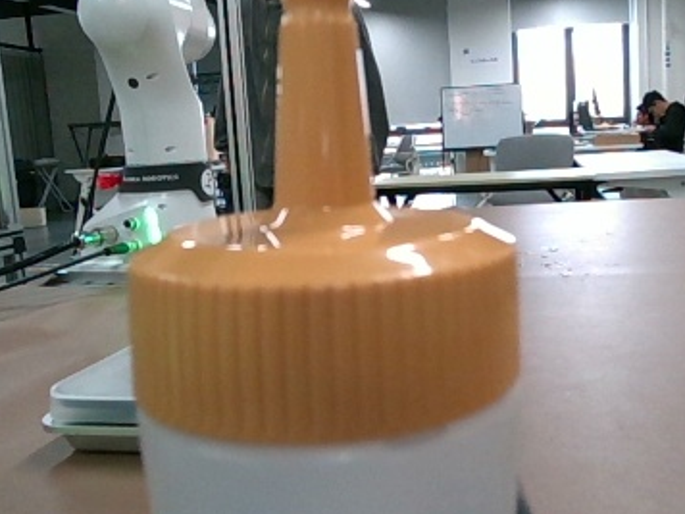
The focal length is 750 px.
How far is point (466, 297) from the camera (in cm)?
9.0
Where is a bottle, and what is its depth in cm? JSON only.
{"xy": [326, 349], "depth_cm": 8.3}
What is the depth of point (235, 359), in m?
0.084
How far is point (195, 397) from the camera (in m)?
0.086
